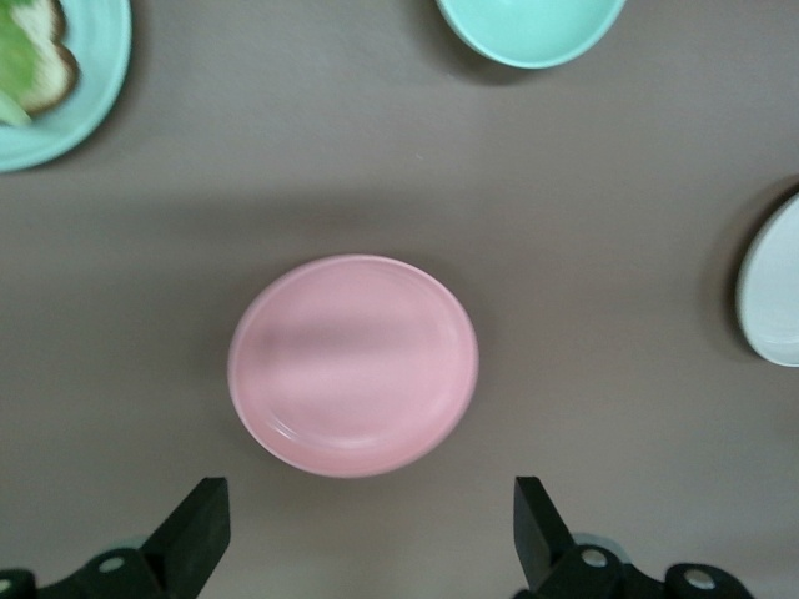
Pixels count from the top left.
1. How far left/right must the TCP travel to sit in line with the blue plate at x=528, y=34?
Maybe 9.7 cm to the right.
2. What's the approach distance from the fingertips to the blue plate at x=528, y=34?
18.9 cm in the pointing direction.
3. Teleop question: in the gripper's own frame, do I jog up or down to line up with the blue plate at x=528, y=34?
Move up.
